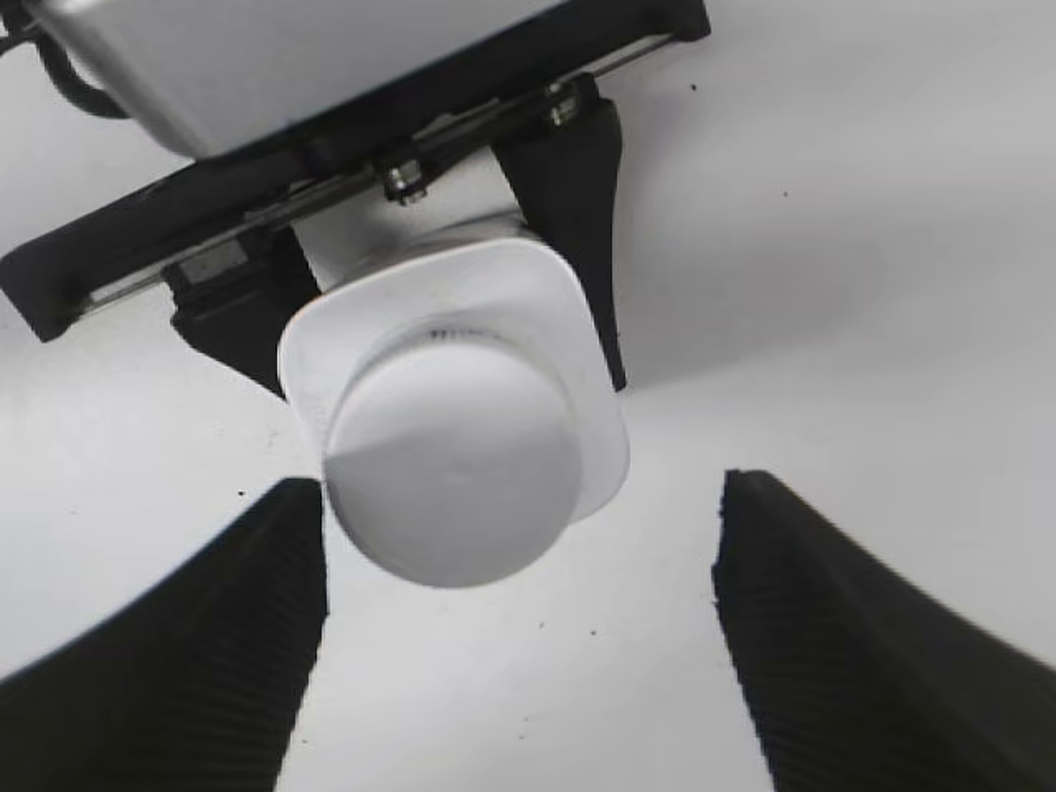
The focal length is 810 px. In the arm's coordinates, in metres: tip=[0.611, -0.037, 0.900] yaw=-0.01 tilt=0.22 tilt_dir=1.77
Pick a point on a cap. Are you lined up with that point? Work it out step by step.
Cap: at (456, 472)
Going straight down, the gripper lands at: (524, 531)
Offset right in the picture: about -0.010 m
Offset up in the picture: about 0.009 m
Picture right, in the arm's axes = (cos(yaw), sin(yaw)) = (cos(-0.01), sin(-0.01)) = (1.000, -0.010)
Picture up, in the arm's axes = (-sin(yaw), cos(yaw)) = (0.010, 1.000)
Move = offset right * picture right + offset up * picture up = -0.010 * (1.000, -0.010) + 0.009 * (0.010, 1.000) = (-0.010, 0.009) m
New position = tip + move = (0.611, -0.037) + (-0.010, 0.009) = (0.601, -0.028) m
Length of the move = sqrt((-0.010)^2 + 0.009^2) = 0.013 m
Lined up (within 0.02 m)? 0.013 < 0.02, so yes
